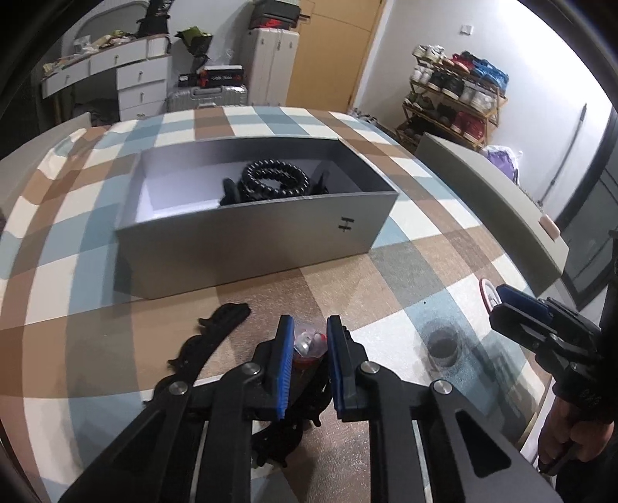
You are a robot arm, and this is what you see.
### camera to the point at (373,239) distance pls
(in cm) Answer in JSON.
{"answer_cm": 19.2}

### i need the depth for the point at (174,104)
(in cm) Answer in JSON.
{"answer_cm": 92.1}

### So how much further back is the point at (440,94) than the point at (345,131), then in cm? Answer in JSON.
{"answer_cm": 61.5}

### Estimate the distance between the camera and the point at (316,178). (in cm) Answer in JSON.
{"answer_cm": 23.1}

